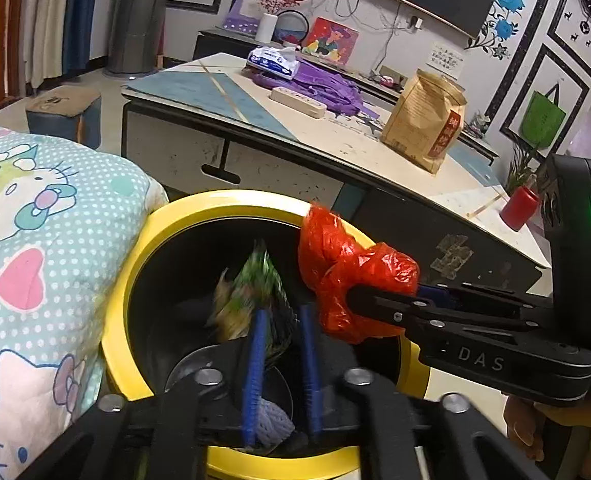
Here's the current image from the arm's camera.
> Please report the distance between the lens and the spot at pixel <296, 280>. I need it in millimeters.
369 mm
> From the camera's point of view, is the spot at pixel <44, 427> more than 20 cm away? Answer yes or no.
No
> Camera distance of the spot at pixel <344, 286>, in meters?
0.185 m
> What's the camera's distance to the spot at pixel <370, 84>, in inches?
63.1 in
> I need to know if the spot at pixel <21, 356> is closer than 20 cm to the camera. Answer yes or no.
Yes
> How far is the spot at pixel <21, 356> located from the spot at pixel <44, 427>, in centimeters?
3.3 cm
